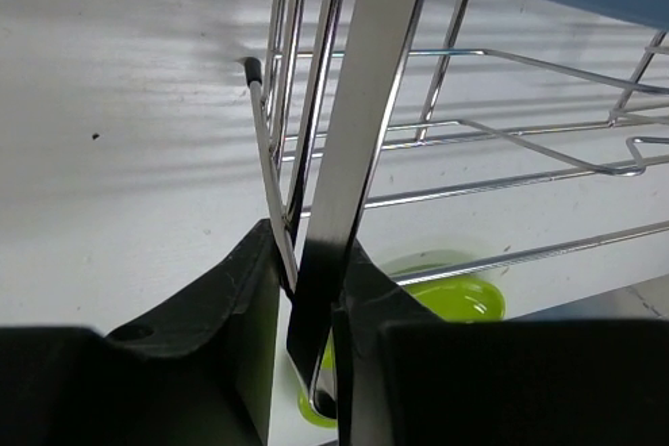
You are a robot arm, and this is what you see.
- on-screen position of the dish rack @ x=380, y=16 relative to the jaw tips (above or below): above
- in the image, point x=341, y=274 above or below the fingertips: below
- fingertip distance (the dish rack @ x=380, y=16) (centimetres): 8.2
